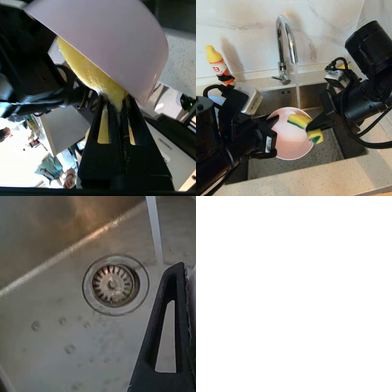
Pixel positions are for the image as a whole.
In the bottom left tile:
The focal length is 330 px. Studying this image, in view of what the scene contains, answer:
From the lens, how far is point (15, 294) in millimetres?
597

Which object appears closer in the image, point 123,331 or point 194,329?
point 194,329

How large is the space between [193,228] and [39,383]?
37.3 cm

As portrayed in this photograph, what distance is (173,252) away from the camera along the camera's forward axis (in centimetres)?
58.0

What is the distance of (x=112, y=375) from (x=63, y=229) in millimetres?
249

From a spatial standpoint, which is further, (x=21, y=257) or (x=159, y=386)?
(x=21, y=257)

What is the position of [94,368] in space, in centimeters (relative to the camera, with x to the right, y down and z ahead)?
(-0.3, 11.6, 52.8)

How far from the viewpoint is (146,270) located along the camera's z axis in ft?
1.904

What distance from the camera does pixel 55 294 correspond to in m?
0.588

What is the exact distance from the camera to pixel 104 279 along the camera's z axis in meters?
0.586

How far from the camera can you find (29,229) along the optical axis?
0.518 metres

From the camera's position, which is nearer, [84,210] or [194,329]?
[194,329]

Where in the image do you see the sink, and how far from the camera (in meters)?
[2,235], 0.499 meters

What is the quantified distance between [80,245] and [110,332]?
0.172 meters

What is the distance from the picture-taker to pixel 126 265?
1.936 ft

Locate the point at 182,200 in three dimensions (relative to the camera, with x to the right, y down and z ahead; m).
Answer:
(0.162, -0.180, 0.605)

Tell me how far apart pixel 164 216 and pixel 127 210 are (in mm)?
70

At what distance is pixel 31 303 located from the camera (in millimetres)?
588
